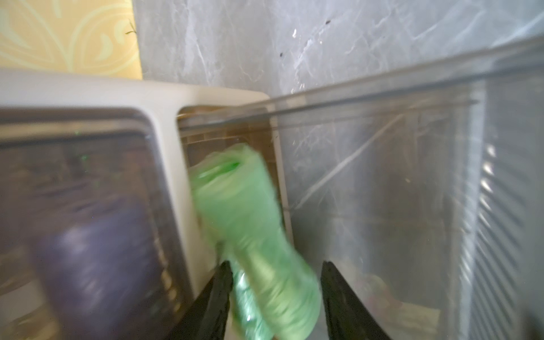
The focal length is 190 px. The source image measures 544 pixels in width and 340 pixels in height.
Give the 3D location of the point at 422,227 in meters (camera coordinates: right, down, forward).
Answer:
(0.082, 0.033, 0.104)

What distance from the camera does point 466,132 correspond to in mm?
87

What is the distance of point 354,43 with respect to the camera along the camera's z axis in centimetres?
10.4

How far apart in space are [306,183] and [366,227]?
1.83 inches

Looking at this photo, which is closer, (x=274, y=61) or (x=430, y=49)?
(x=430, y=49)

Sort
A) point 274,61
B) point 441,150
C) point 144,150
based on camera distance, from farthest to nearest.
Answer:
point 274,61 > point 441,150 > point 144,150

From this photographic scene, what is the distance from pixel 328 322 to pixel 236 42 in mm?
175

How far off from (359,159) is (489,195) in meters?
0.057

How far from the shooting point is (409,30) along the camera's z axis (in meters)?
0.090

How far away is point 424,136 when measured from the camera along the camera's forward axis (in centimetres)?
9.6

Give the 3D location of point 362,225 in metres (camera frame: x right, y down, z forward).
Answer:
(0.058, 0.037, 0.123)

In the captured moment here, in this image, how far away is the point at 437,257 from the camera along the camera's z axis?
0.103m

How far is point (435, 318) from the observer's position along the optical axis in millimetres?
111

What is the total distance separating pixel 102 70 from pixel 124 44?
1.74 inches

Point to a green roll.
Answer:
[244,211]

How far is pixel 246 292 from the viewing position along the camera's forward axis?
9.1 centimetres

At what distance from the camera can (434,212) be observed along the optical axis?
3.94 inches

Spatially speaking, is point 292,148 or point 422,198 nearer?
point 422,198
